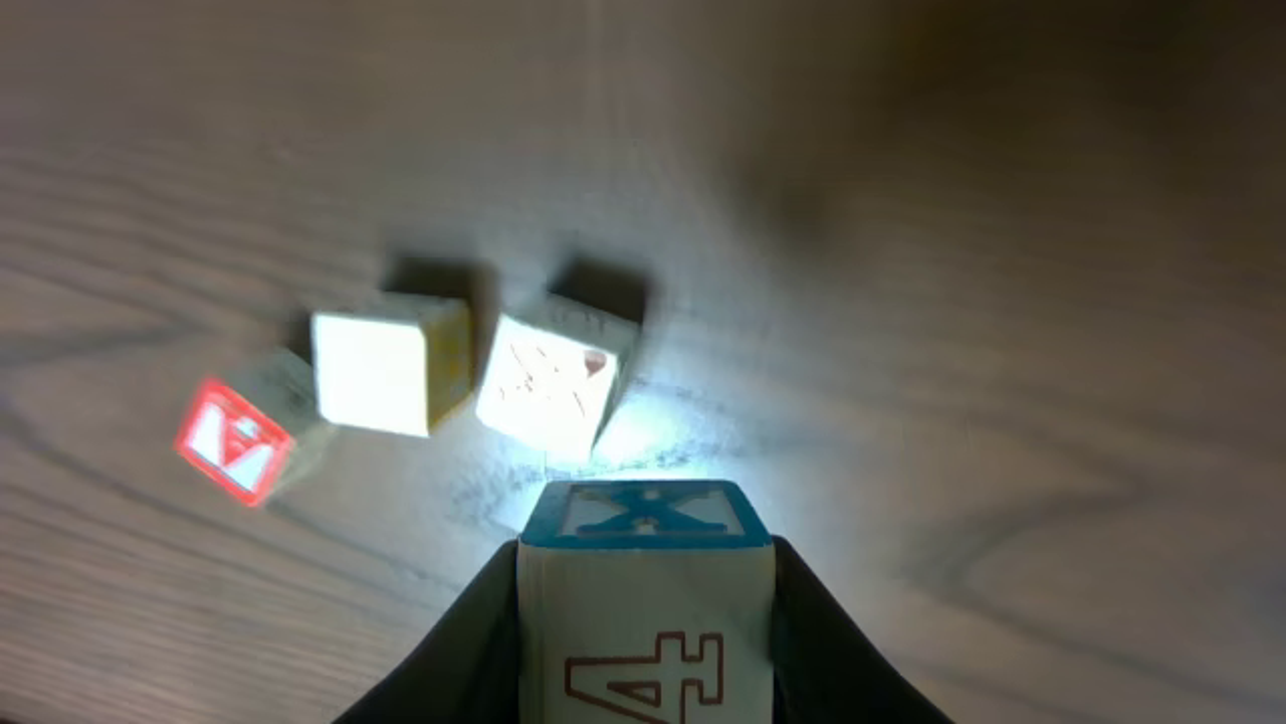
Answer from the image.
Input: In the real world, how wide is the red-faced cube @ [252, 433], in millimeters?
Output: Best guess: 37 mm.
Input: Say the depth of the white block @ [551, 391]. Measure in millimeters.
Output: Depth: 161 mm.
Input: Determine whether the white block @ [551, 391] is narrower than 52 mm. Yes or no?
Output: yes
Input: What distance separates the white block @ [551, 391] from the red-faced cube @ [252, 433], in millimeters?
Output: The distance is about 90 mm.
